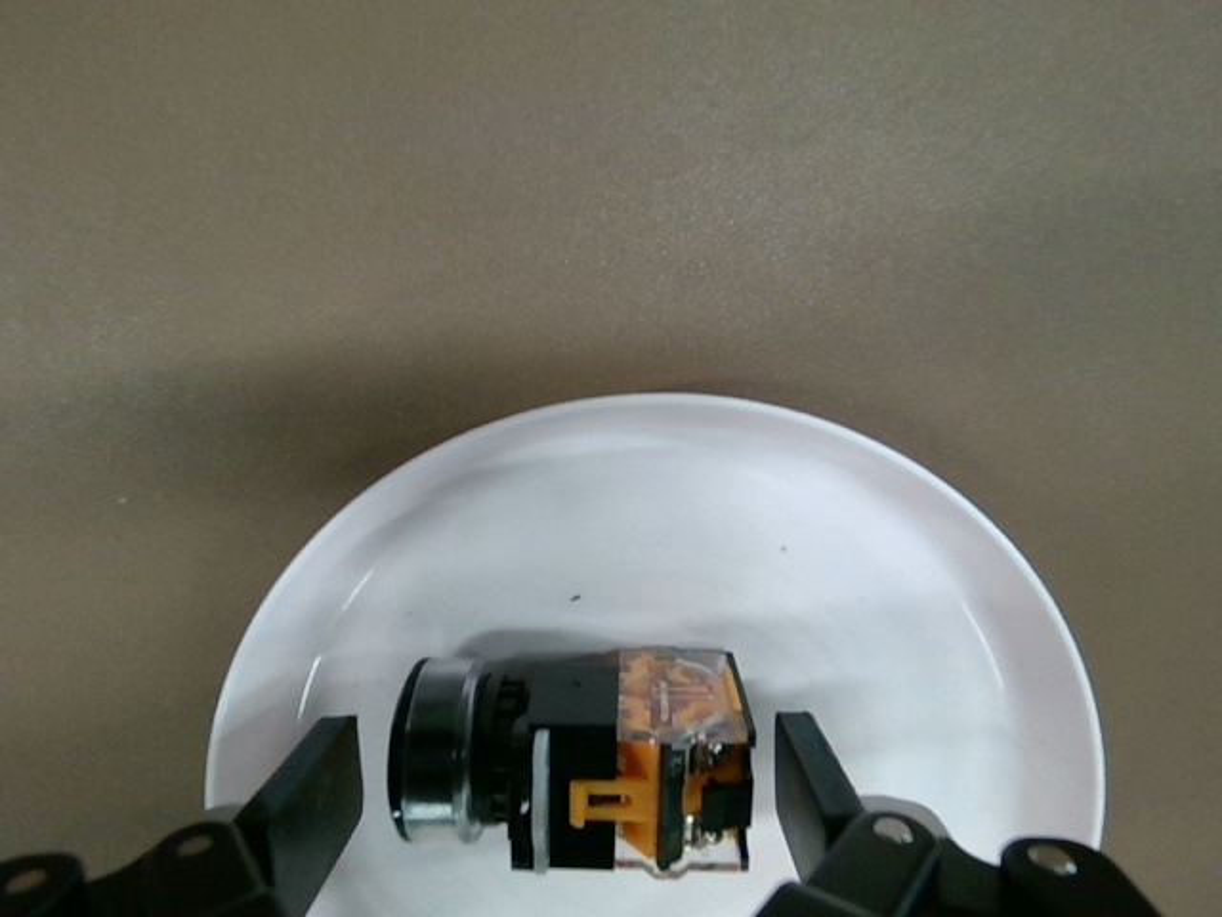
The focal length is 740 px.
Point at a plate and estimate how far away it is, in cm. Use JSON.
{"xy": [753, 530], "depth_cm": 15.5}
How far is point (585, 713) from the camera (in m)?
0.137
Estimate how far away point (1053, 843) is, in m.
0.098
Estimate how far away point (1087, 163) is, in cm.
14.6
